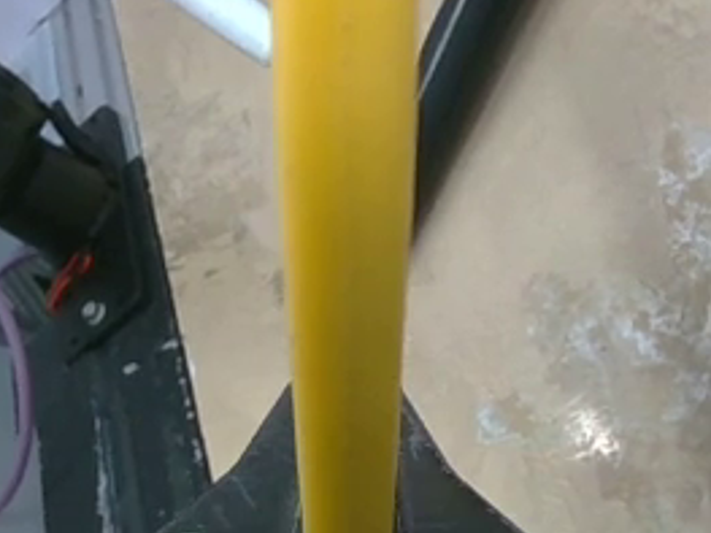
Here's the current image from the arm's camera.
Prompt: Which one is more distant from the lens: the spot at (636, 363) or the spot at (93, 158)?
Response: the spot at (93, 158)

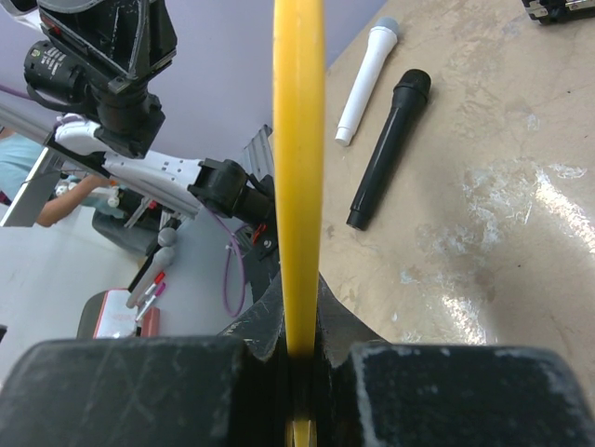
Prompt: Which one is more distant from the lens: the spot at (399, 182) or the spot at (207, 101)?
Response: the spot at (207, 101)

